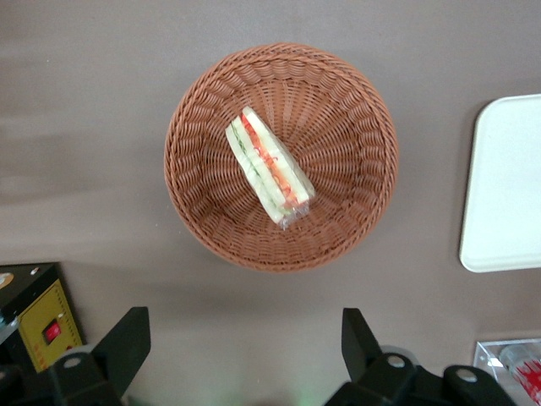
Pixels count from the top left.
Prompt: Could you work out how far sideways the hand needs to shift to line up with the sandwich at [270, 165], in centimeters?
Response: right by 1.0

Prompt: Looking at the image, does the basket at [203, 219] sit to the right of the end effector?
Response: no

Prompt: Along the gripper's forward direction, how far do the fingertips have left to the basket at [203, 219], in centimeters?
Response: 29.0

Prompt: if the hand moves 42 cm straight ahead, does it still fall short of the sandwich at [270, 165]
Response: no

